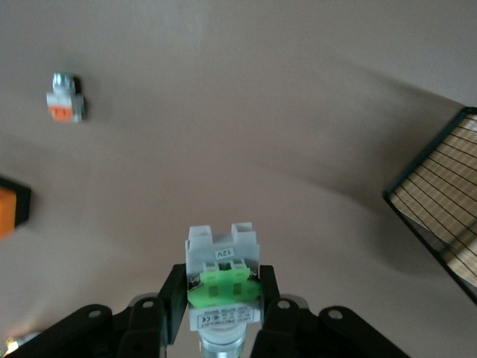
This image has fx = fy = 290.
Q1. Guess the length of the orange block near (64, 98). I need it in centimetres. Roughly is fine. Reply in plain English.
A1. That's around 7 centimeters.

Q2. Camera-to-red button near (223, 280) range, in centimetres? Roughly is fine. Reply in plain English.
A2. Somewhere near 14 centimeters.

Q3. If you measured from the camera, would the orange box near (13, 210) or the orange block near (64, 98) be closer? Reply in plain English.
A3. The closer one is the orange block.

